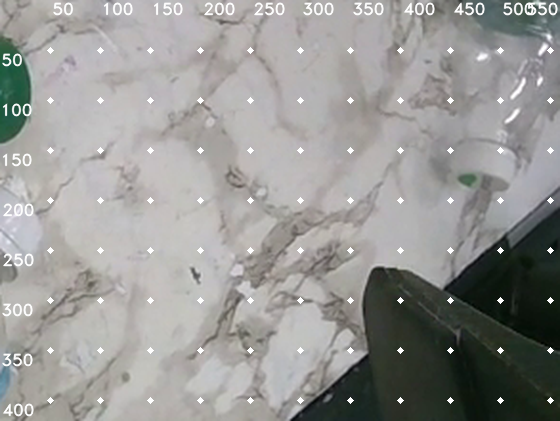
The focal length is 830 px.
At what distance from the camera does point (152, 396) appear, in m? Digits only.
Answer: 0.34
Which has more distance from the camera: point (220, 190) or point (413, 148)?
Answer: point (413, 148)
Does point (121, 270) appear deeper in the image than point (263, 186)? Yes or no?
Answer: No.
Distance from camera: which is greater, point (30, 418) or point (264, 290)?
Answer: point (264, 290)
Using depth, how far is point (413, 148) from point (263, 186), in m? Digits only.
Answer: 0.13
